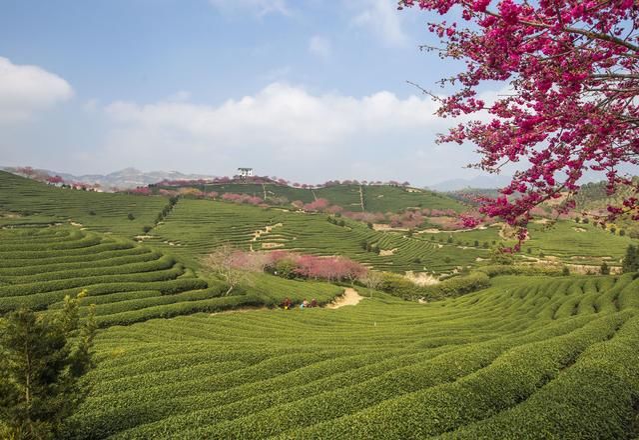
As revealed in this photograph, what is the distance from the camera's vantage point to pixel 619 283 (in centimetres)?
3328

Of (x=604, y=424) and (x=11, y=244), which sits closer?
(x=604, y=424)

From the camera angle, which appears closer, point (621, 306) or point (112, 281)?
point (621, 306)

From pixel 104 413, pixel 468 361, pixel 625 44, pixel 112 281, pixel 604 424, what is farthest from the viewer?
pixel 112 281

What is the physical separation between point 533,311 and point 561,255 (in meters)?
58.9

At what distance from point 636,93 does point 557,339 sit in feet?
36.2

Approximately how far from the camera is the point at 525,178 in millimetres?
6766

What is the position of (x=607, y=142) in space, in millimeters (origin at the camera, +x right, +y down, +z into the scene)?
(4932, -1325, 6133)

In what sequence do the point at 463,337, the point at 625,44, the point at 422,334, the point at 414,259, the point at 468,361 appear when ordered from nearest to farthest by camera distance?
the point at 625,44 → the point at 468,361 → the point at 463,337 → the point at 422,334 → the point at 414,259

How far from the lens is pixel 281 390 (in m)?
11.0

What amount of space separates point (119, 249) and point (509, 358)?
127 feet

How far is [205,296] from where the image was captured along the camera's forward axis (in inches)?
1325

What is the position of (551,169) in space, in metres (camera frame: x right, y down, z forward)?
(4.09, -0.89, 6.32)

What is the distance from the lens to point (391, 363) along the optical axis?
12.8 metres

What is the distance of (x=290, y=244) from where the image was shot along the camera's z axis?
79000 millimetres

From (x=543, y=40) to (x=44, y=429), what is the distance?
1019 centimetres

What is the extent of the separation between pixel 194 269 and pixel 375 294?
26.2m

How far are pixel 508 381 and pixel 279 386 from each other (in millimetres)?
6885

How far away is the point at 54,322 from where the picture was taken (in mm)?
7316

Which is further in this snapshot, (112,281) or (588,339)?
(112,281)

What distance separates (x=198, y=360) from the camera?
1450cm

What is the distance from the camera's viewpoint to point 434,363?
1176 centimetres

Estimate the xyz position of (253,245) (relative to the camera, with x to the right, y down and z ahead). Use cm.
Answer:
(-1434, 550, 7738)
